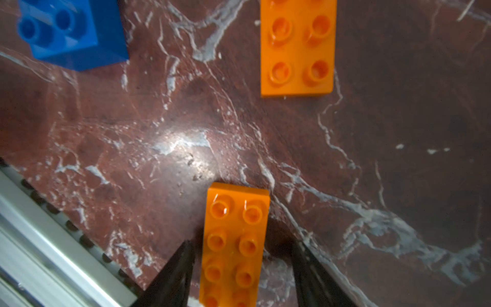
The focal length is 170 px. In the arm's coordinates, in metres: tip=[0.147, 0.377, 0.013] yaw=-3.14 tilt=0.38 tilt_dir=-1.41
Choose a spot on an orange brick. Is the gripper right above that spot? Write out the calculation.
Orange brick: pixel (236, 226)
Going straight down, the gripper lands at: (242, 249)
Offset right in the picture: about -0.002 m
Offset up in the picture: about 0.016 m
Picture right, in the arm's axes = (cos(yaw), sin(yaw)) = (cos(-3.14), sin(-3.14)) = (-1.000, -0.002)
Picture up, in the arm's axes = (-sin(yaw), cos(yaw)) = (0.002, -1.000)
Move = offset right * picture right + offset up * picture up = -0.002 * (-1.000, -0.002) + 0.016 * (0.002, -1.000) = (0.002, -0.016) m
Target = tip + move = (0.147, 0.377) + (0.002, -0.016) = (0.149, 0.361) m
Distance to move = sqrt(0.002^2 + (-0.016)^2) = 0.016 m
Lined up (within 0.02 m)? 0.016 < 0.02, so yes
